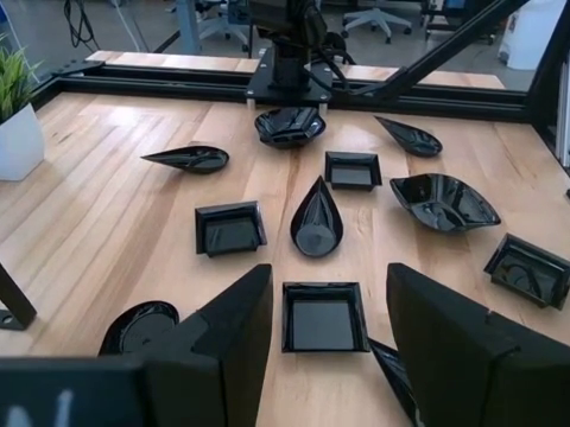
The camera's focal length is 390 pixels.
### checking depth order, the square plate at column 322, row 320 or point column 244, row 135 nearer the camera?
the square plate at column 322, row 320

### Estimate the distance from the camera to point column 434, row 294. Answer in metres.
0.080 m

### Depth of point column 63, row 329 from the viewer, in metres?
0.297 m

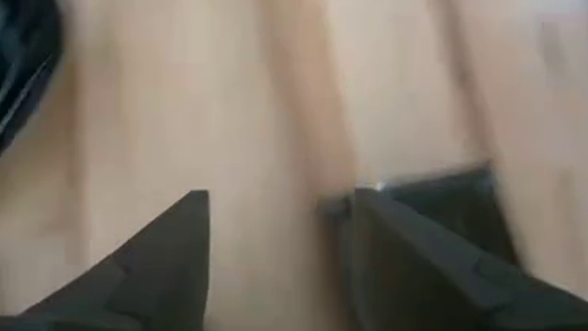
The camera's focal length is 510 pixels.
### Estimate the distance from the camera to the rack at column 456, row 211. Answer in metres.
0.174 m

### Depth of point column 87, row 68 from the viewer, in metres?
0.168 m

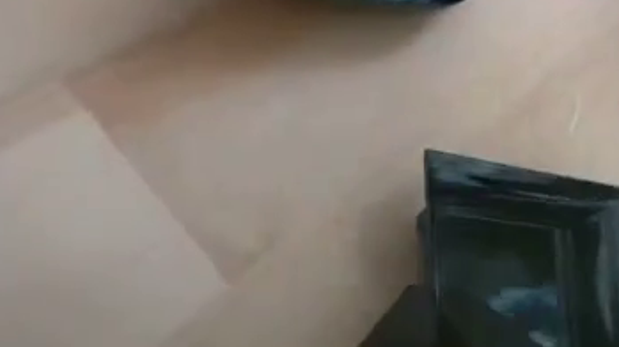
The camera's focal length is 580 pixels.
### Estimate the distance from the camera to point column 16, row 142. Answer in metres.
0.100 m

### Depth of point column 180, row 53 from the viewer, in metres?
0.115 m

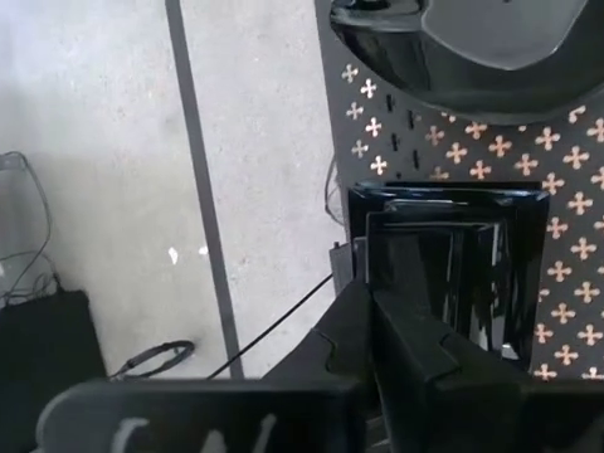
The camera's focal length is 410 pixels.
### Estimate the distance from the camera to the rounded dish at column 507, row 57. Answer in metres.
0.131 m

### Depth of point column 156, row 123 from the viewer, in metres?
1.616 m

